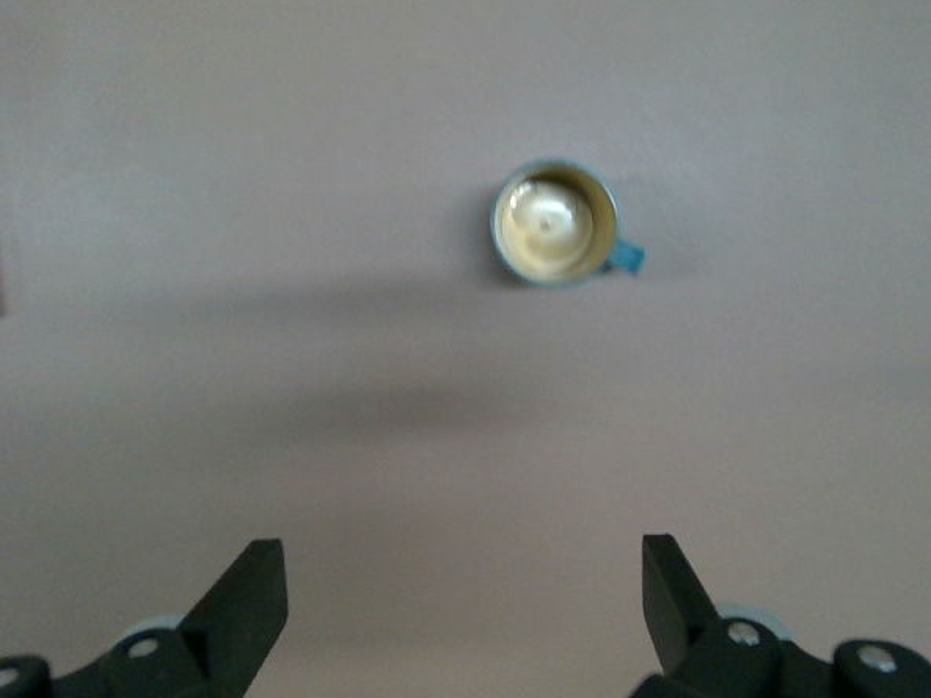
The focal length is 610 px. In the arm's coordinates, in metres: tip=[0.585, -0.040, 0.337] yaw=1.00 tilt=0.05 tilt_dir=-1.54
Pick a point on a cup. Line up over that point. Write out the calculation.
Cup: pixel (553, 223)
Going straight down, the gripper lands at: (505, 337)
Gap right in the picture ~ 0.040 m
Gap up in the picture ~ 0.092 m
Picture right, in the arm's axes = (cos(yaw), sin(yaw)) = (cos(1.00), sin(1.00)) = (0.540, 0.841)
Picture up, in the arm's axes = (-sin(yaw), cos(yaw)) = (-0.841, 0.540)
Move = gap right * picture right + gap up * picture up = 0.040 * (0.540, 0.841) + 0.092 * (-0.841, 0.540) = (-0.056, 0.083) m
New position = tip + move = (0.585, -0.040) + (-0.056, 0.083) = (0.529, 0.043) m
Distance to move = sqrt((-0.056)**2 + 0.083**2) = 0.100 m
Lined up before the move (within 0.02 m)? 0.100 >= 0.02, so no
